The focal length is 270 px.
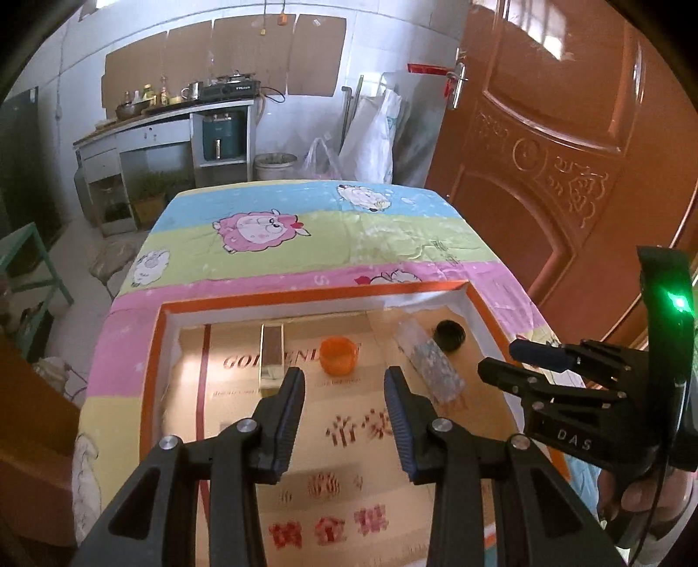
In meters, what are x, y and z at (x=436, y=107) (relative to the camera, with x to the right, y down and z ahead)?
(0.482, -1.059, 1.094)

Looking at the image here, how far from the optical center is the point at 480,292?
0.309 meters

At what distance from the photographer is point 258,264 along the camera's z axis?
11.30 inches

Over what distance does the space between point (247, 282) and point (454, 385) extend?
218mm

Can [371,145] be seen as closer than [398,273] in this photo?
No

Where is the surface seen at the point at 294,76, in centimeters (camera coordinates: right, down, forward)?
(-34.9, -151.3, 127.2)

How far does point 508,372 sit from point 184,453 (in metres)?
0.180

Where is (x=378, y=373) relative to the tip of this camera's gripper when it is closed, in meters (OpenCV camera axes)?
(0.025, 0.019, 0.077)

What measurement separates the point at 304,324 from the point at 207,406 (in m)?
0.109

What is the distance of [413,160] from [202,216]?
1.344 meters

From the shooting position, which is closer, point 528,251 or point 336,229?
point 336,229

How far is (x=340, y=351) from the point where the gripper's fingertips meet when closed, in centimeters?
8.0

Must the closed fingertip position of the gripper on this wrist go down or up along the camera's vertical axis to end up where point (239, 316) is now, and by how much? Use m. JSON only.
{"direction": "up", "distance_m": 0.024}

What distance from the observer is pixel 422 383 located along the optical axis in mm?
205

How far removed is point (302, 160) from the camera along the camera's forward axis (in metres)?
1.608

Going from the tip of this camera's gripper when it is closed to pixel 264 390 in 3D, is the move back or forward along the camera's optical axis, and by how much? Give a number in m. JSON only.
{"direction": "forward", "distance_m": 0.038}

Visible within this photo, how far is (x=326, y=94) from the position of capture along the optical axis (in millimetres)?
1425

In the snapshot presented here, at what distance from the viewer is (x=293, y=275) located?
0.919 feet

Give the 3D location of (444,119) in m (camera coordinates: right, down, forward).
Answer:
(0.349, -0.661, 0.743)

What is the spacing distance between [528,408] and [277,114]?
194.0 cm

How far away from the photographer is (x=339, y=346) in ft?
0.693

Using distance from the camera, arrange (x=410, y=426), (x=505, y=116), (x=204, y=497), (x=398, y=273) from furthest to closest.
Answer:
(x=505, y=116) > (x=398, y=273) > (x=204, y=497) > (x=410, y=426)

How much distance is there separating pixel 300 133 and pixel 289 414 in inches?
76.12

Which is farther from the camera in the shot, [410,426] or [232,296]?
[232,296]

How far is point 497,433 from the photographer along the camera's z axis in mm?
180

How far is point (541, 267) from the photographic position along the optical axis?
0.515 meters

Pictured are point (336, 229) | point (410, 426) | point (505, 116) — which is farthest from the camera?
point (505, 116)
